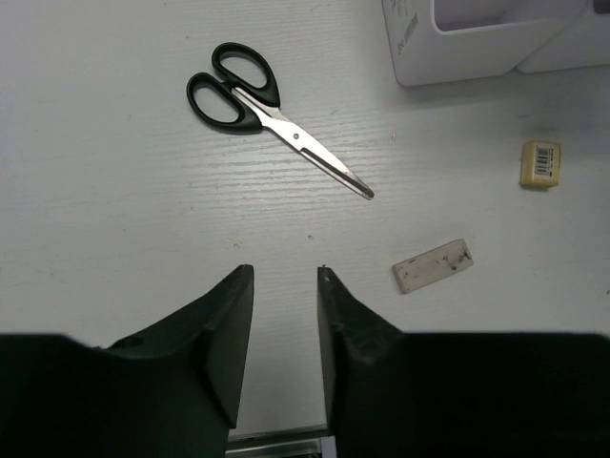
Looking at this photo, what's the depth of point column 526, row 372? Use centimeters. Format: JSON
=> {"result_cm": 3.2}
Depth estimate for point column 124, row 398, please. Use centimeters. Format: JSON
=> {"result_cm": 5.3}
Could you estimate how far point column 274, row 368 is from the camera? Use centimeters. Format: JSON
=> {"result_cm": 26.6}
